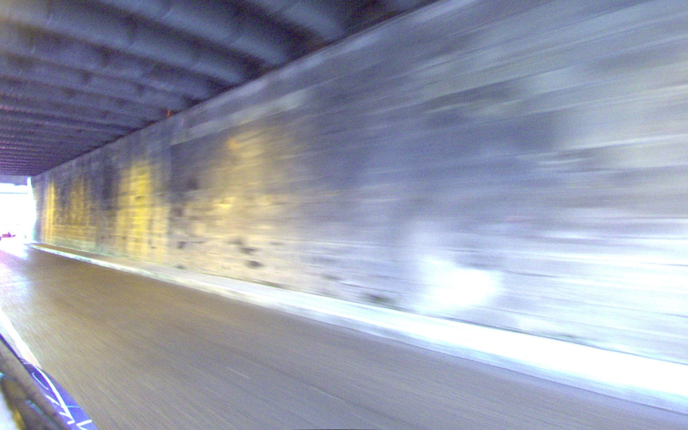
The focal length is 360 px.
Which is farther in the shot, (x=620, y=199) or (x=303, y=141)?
(x=303, y=141)

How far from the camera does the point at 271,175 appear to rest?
7.02 meters

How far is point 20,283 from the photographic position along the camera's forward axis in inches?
339

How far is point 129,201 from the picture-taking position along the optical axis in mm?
12204

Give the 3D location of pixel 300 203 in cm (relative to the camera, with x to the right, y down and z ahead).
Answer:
(-69, -18, 640)

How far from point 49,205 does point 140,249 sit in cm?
1456

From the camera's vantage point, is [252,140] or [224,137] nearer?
[252,140]

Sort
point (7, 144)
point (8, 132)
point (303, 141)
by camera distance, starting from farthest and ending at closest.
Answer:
point (7, 144), point (8, 132), point (303, 141)

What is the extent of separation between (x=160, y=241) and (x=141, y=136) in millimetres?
3654

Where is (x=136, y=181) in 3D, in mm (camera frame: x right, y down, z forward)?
(-6679, -1041, 11817)

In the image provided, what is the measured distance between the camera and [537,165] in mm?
3872

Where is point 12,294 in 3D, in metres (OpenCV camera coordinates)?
(-6.65, 1.60, 7.27)

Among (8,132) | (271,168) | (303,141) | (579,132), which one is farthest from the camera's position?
(8,132)

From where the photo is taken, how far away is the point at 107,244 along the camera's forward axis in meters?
13.7

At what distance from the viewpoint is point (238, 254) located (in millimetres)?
7667

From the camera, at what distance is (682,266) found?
310 centimetres

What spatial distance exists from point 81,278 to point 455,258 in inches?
374

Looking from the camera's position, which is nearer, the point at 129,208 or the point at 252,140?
the point at 252,140

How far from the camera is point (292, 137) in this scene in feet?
21.7

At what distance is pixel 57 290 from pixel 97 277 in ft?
6.12

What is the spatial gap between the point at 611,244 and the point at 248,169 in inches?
243

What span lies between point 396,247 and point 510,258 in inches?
59.2

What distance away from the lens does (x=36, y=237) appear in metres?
23.7
